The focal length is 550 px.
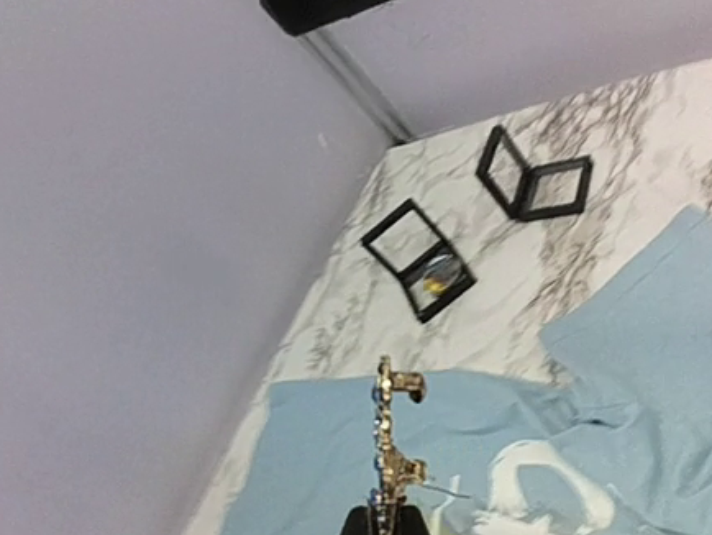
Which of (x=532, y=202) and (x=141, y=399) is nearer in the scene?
(x=532, y=202)

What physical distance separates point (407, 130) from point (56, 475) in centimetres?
69.9

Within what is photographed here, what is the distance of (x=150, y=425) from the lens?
592 millimetres

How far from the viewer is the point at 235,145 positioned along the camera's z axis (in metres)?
0.690

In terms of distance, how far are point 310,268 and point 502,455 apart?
0.429 m

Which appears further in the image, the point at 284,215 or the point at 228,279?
the point at 284,215

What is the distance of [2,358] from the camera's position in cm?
49.3

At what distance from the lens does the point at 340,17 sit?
0.138 m

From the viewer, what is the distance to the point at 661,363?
334mm

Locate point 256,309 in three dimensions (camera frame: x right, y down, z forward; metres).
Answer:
(-0.126, 0.053, 0.695)

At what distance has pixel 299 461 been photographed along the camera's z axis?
1.734ft

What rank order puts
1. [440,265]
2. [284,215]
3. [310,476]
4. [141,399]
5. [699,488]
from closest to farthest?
[699,488], [310,476], [440,265], [141,399], [284,215]

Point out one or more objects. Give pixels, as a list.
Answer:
- brooch (384, 437)

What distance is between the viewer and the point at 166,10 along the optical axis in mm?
628

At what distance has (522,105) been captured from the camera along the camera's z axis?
28.28 inches

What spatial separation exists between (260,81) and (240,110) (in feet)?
0.183

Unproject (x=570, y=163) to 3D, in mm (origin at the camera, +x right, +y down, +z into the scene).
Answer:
(212, -102, 513)

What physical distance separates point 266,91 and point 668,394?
61.4 centimetres
